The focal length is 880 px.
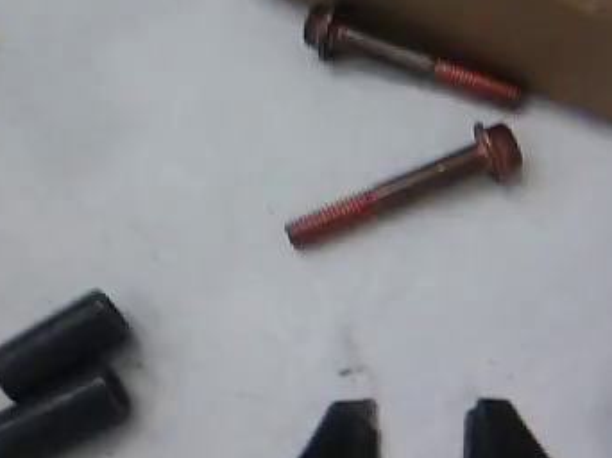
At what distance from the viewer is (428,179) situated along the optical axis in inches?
10.30

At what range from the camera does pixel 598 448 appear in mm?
228

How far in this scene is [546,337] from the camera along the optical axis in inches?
9.60

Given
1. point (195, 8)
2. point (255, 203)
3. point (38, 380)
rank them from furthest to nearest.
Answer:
point (195, 8)
point (255, 203)
point (38, 380)

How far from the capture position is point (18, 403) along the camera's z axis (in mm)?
246

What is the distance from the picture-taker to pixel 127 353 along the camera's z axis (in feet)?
0.851

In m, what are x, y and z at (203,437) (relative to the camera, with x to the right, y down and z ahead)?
(-0.028, 0.057, 0.246)

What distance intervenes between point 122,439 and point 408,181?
109 mm

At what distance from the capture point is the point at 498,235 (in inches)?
10.23

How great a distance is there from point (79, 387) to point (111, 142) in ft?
0.285

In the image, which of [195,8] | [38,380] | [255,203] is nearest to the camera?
[38,380]

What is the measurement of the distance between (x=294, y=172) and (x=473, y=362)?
0.083 metres

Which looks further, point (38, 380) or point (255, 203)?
point (255, 203)

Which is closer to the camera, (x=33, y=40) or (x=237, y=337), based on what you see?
(x=237, y=337)

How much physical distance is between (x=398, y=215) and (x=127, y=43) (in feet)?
0.377

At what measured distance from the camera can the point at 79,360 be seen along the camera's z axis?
24.9 cm

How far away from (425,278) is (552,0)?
0.087 m

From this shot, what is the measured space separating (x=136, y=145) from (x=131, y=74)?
2.9 centimetres

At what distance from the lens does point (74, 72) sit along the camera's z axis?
12.13 inches

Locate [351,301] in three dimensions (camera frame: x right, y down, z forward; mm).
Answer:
(13, 21, 257)

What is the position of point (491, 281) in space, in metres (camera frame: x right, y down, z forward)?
(0.055, 0.016, 0.254)

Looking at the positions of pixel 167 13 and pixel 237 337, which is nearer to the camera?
pixel 237 337

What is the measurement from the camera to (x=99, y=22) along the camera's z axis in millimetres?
317
